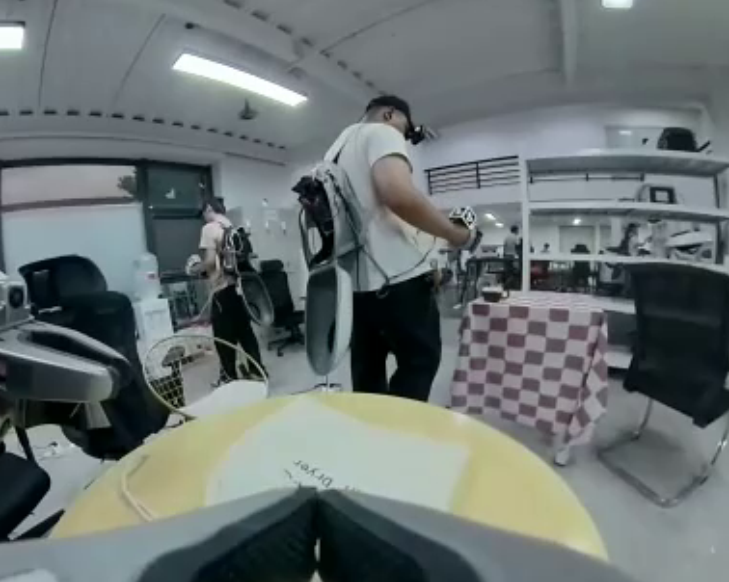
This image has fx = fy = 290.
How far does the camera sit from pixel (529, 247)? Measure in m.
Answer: 2.654 m
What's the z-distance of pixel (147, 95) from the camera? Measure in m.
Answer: 2.335 m
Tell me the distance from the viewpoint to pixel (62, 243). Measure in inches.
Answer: 90.8 in
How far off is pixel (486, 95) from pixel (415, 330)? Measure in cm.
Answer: 383.7 cm
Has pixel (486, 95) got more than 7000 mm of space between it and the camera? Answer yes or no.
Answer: No
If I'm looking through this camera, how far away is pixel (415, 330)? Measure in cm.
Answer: 117.6 cm
